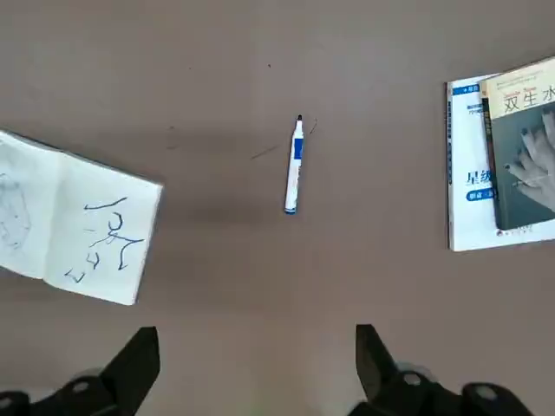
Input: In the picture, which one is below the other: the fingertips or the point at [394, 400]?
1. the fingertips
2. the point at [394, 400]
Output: 2.
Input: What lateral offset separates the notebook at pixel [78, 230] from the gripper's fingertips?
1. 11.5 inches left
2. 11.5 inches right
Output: 1.
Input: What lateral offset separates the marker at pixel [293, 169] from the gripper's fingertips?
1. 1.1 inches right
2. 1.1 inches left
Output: 1.
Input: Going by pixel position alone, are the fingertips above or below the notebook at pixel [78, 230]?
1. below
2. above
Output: 1.
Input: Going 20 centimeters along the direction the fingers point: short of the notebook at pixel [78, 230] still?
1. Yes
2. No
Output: 1.
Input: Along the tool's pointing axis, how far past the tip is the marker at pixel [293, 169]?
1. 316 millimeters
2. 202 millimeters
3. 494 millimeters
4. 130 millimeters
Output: 1.
